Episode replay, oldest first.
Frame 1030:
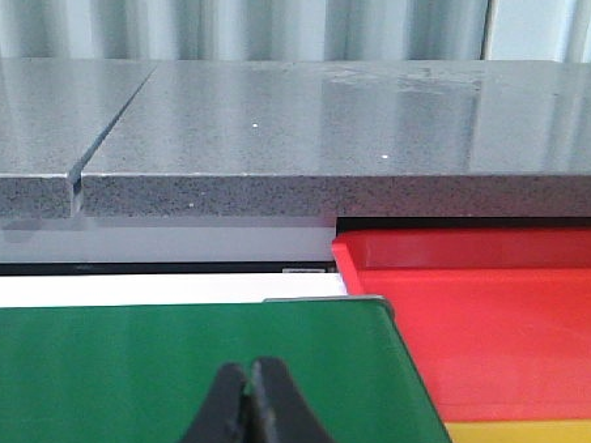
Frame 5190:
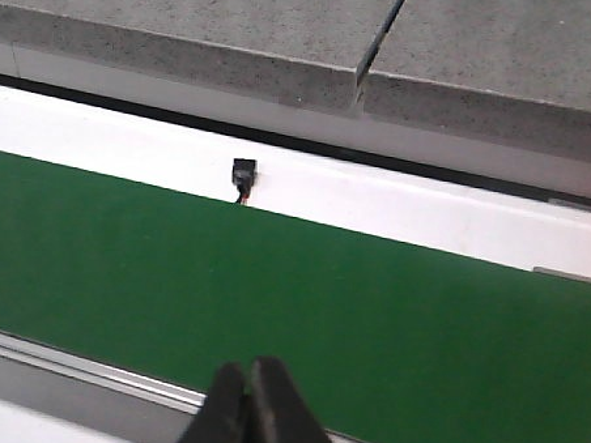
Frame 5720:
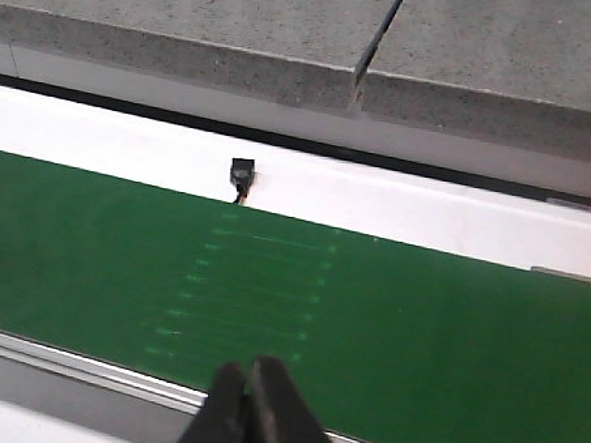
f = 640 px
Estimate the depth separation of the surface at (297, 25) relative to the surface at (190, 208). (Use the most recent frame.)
16.2 centimetres farther.
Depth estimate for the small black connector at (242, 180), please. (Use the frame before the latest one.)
Roughly 55.6 centimetres.
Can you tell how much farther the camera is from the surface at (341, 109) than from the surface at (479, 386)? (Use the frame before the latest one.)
Something like 22.5 centimetres.
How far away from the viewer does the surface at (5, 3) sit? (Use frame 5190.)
Maybe 60.4 centimetres.
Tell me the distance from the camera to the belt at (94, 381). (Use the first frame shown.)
About 31.0 centimetres from the camera.
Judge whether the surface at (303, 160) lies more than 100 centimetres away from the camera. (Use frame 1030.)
no
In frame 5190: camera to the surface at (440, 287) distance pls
It's roughly 38.8 centimetres from the lens.
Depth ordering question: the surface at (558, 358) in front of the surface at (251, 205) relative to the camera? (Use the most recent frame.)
yes
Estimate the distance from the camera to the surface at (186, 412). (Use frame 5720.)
That's 33.0 centimetres.
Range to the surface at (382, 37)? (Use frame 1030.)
Estimated at 109.7 centimetres.
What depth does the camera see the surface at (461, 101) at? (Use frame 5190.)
Estimated at 52.5 centimetres.
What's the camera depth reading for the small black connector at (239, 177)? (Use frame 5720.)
It's roughly 55.2 centimetres from the lens.
